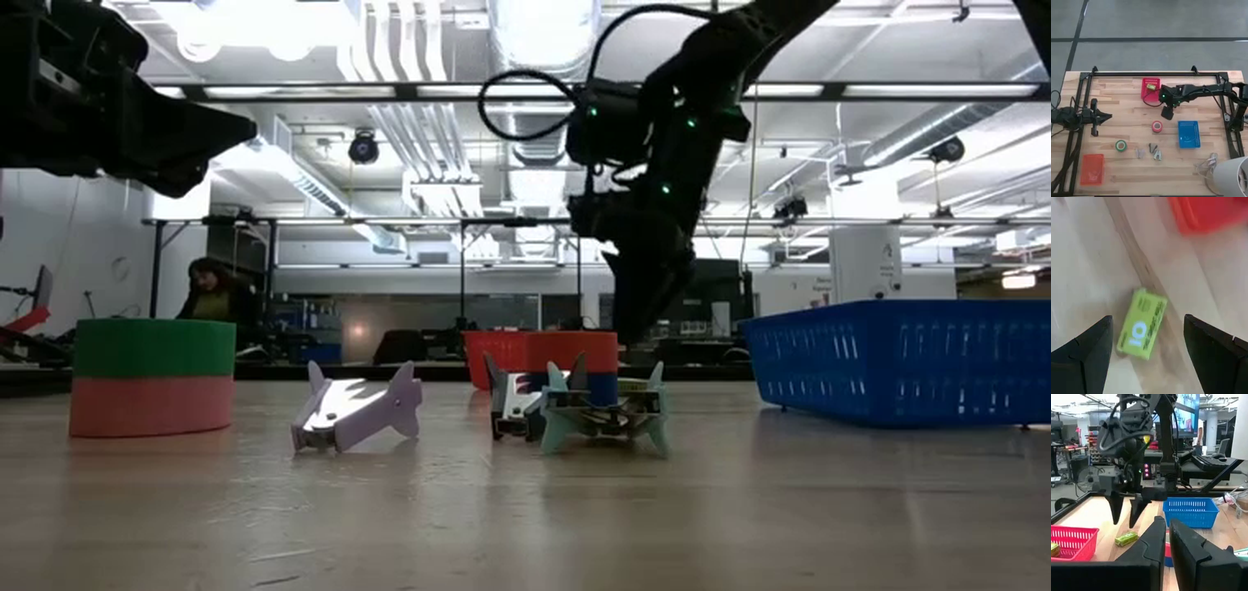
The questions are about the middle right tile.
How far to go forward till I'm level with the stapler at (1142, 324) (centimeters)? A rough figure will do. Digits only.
3
